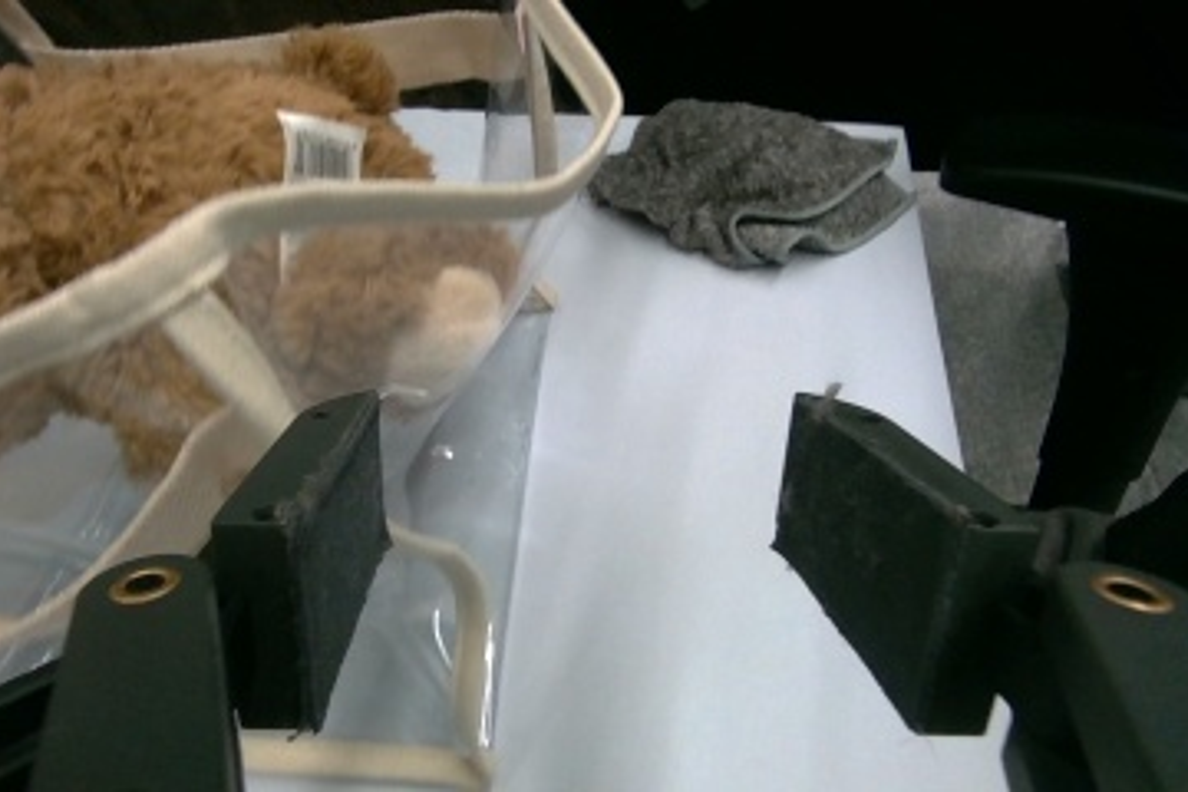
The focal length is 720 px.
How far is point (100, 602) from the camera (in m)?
0.063
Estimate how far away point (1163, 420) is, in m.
0.479
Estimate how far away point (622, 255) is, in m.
0.428
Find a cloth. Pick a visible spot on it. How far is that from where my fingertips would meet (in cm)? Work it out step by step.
Where the fingertips would meet: at (582, 443), depth ≈ 11.4 cm
Cloth: at (744, 176), depth ≈ 41.9 cm
Ahead = object depth - fingertip depth = 41.9 - 11.4 = 30.5 cm
Right of the fingertips ≈ 12.1 cm
Down from the fingertips ≈ -13.6 cm
Total distance = sqrt(ahead^2 + right^2 + down^2) = sqrt(30.5^2 + 12.1^2 + (-13.6)^2) = 35.5 cm
